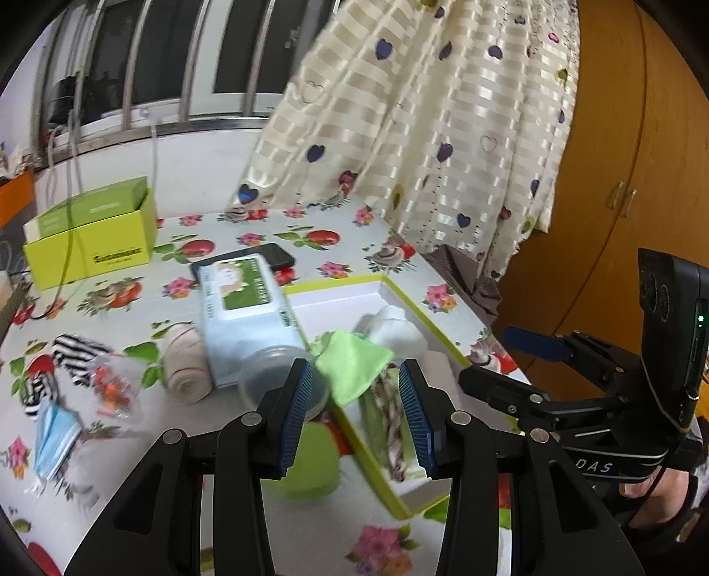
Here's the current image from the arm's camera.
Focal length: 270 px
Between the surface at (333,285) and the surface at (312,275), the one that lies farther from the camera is the surface at (312,275).
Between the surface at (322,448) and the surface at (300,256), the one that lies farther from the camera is the surface at (300,256).
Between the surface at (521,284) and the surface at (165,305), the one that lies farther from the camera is the surface at (521,284).
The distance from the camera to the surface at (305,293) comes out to 343mm.
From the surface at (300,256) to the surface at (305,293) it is 135mm.
